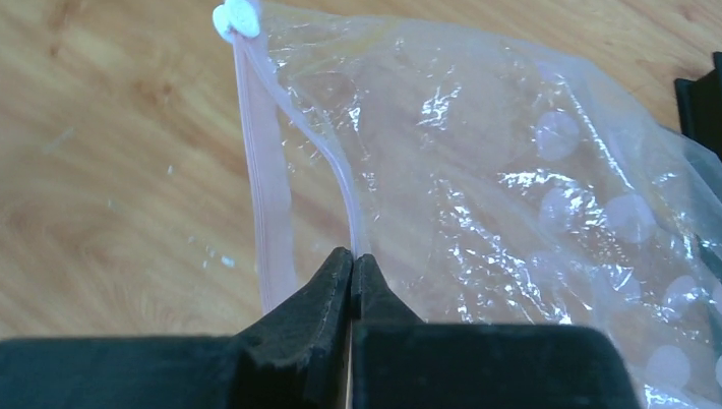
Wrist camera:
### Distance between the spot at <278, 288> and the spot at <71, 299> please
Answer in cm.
11.5

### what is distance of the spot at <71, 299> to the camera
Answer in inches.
9.8

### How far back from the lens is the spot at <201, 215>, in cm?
27.3

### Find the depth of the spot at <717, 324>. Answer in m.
0.269

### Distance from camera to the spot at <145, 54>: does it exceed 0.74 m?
No.

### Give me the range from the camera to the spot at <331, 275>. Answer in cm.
11.8

